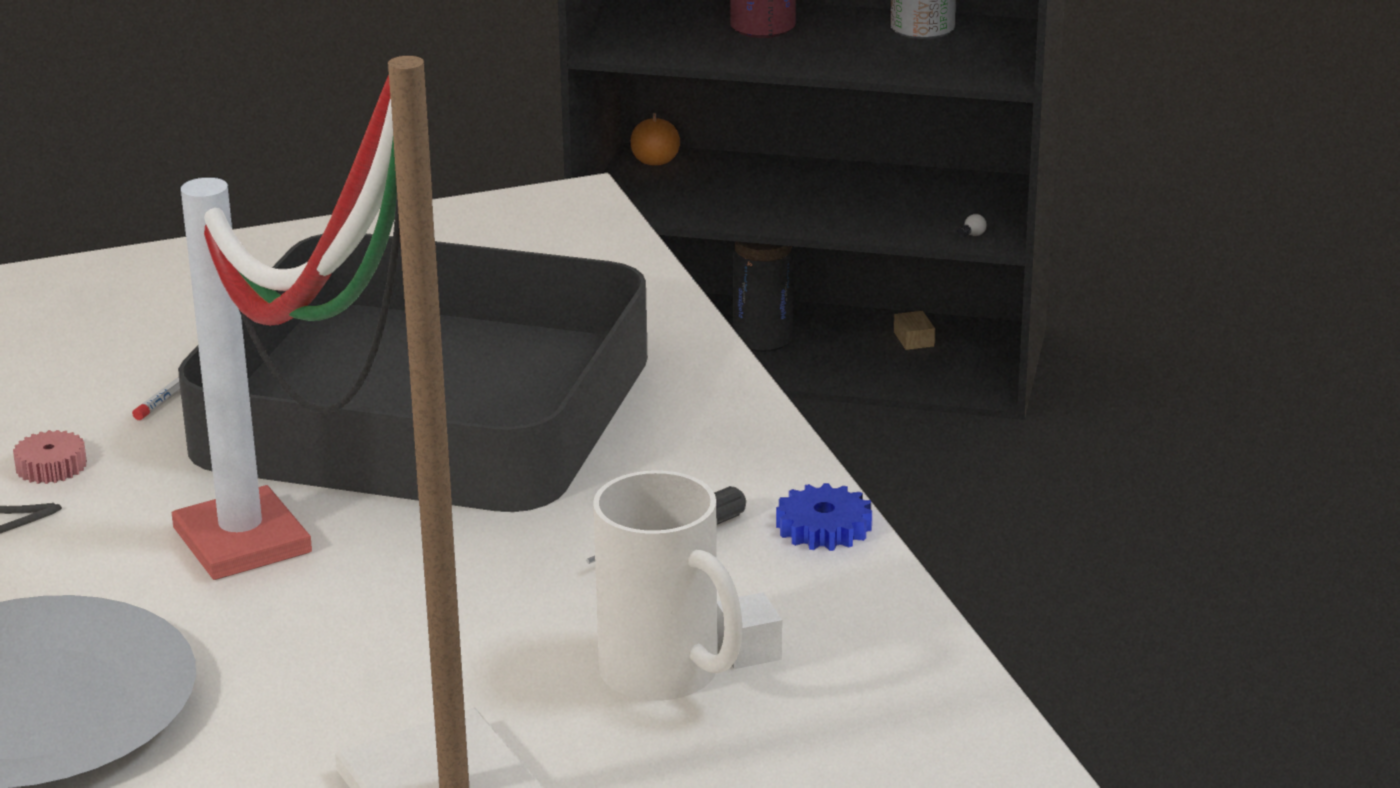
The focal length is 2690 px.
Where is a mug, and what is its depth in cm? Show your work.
Location: (661, 586)
Edge pixels: (664, 471), (672, 698)
Span in pixels = sqrt((672 - 664)^2 + (698 - 471)^2) = 227 px
True span: about 12.6 cm
Depth = focal length * true span / span in pixels = 2690 * 12.6 / 227 = 149.3 cm
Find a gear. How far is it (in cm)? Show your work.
Location: (49, 456)
Edge pixels: (14, 461), (85, 451)
Span in pixels = sqrt((85 - 14)^2 + (461 - 451)^2) = 72 px
True span: about 4.5 cm
Depth = focal length * true span / span in pixels = 2690 * 4.5 / 72 = 168.1 cm
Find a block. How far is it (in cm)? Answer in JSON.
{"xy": [755, 631], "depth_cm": 151.9}
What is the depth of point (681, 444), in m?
1.753
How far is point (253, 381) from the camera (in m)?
1.829
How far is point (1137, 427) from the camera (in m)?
3.122
